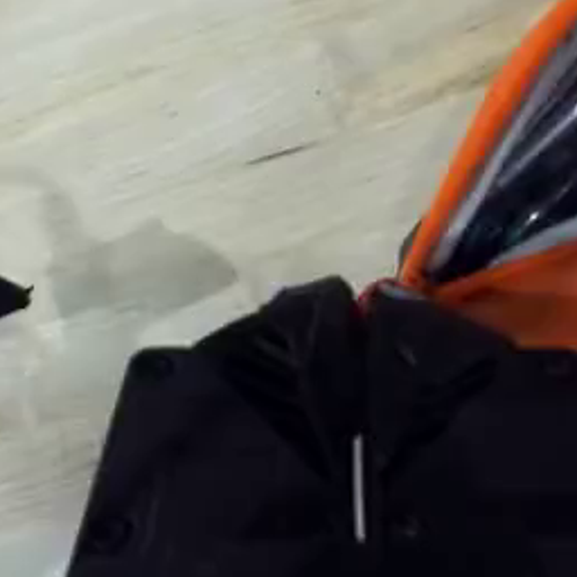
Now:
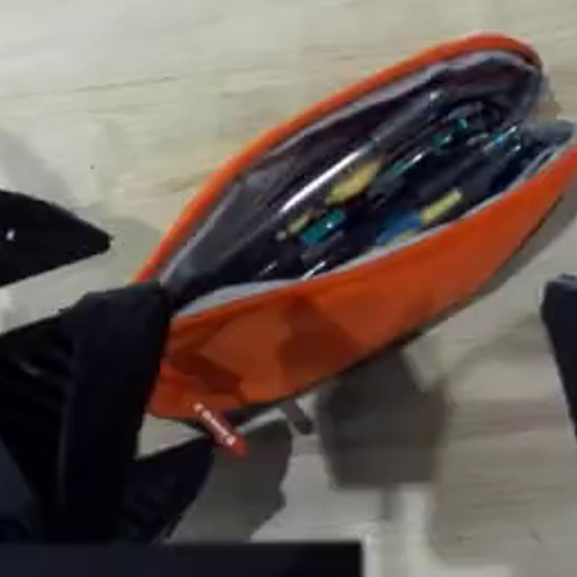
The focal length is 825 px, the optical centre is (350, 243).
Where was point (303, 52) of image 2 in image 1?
out of view
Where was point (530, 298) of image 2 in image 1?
out of view
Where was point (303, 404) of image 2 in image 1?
out of view
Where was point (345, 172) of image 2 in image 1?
out of view
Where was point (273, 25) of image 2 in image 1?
out of view
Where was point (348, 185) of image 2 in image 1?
out of view
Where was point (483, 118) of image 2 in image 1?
out of view
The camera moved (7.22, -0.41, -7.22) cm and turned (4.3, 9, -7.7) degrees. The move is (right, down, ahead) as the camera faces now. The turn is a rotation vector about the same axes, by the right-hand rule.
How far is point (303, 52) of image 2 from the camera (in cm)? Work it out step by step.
Match in image 1: out of view, so can't triangulate
Depth ≈ 42.5 cm
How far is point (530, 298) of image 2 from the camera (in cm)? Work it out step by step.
Match in image 1: out of view, so can't triangulate
Depth ≈ 38.3 cm
